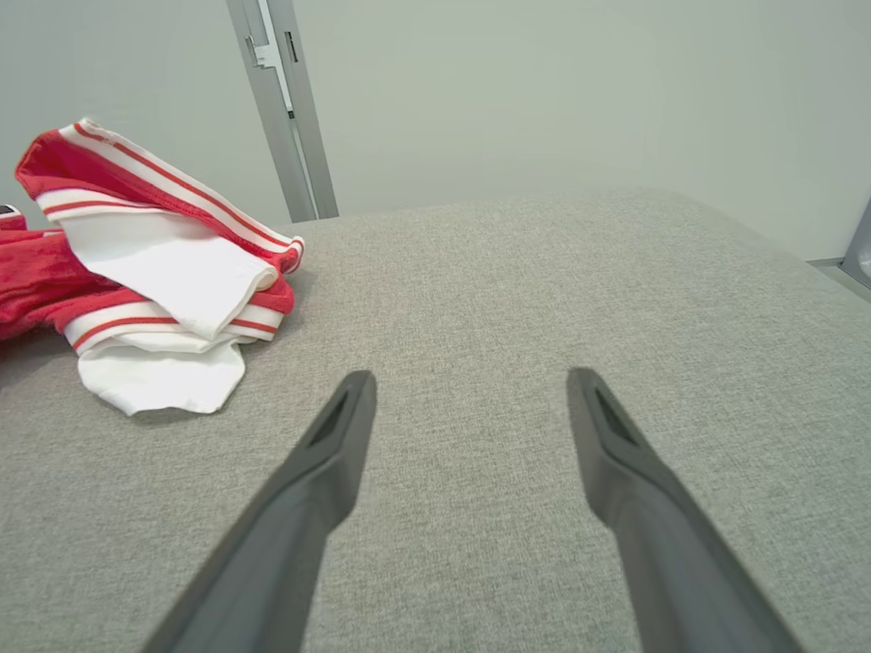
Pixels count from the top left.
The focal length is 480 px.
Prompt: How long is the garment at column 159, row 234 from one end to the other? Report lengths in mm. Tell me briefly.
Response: About 138 millimetres, I think.

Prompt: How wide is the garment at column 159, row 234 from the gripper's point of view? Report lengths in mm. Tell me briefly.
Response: About 69 millimetres, judging by the image.

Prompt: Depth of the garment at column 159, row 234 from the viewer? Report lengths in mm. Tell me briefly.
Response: Looks like 258 millimetres.

